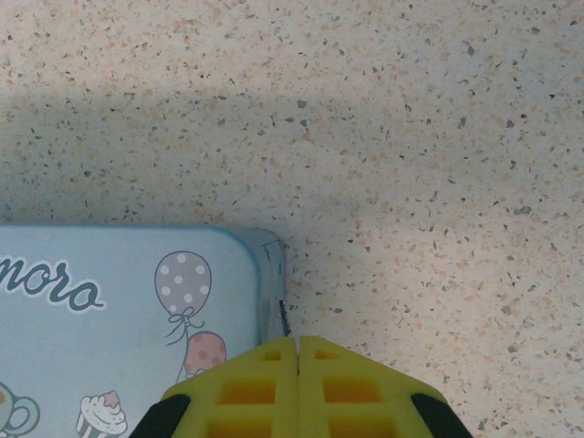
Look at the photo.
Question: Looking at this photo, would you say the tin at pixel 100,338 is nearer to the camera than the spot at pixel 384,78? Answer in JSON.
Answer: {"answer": true}

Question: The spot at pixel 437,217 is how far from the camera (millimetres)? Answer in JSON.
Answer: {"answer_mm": 159}

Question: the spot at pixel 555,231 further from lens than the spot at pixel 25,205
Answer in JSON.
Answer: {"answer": false}

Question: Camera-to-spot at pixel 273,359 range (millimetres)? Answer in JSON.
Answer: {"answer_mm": 79}

